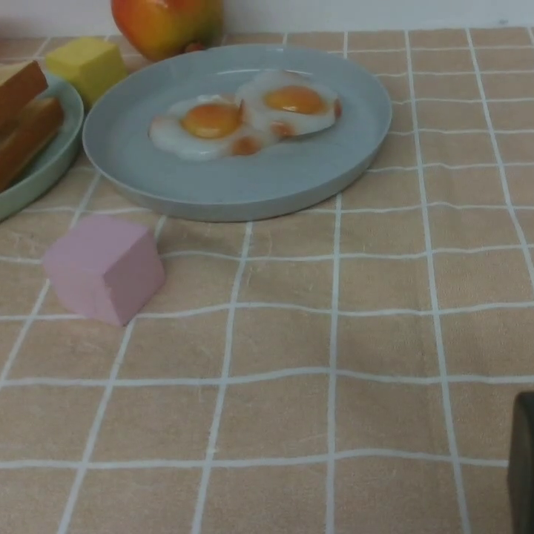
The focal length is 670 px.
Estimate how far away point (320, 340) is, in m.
0.30
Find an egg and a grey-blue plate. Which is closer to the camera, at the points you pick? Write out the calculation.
Egg: at (289, 104), depth ~ 43.1 cm
Grey-blue plate: at (246, 188), depth ~ 38.9 cm
Comparison: 38.9 < 43.1
Closer: grey-blue plate
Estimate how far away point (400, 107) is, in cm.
45.4
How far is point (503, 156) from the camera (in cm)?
40.7
